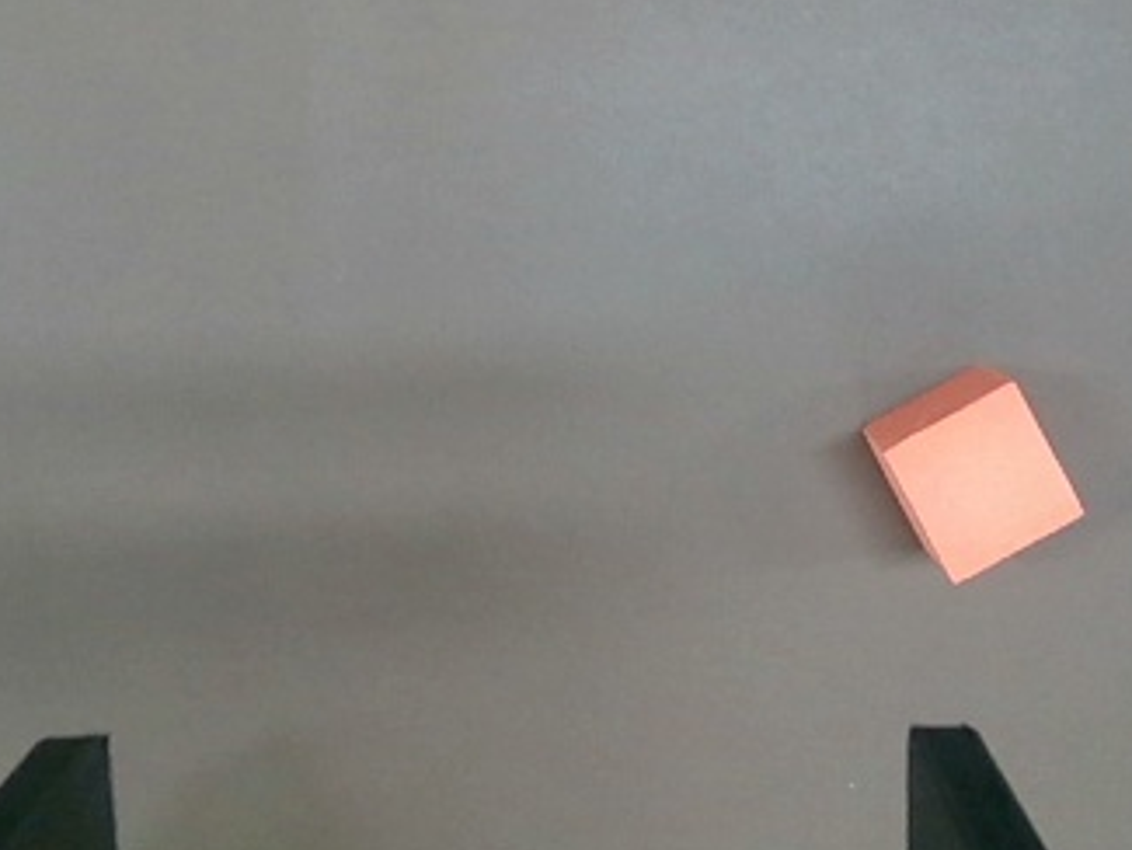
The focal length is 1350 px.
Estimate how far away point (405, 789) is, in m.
0.607
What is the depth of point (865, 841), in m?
0.606
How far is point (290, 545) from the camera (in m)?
0.603
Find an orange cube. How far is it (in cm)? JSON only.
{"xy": [977, 475], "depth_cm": 53.9}
